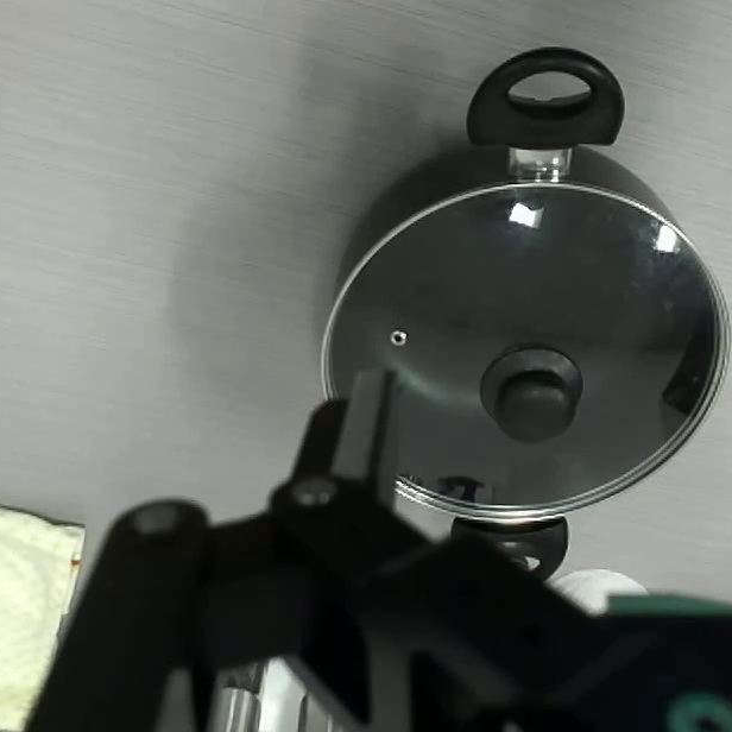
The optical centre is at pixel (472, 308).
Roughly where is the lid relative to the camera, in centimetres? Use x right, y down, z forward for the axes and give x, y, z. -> (3.4, 0.3, 52.0)
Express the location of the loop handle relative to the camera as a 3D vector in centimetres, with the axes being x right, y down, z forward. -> (1.8, -9.7, 46.9)
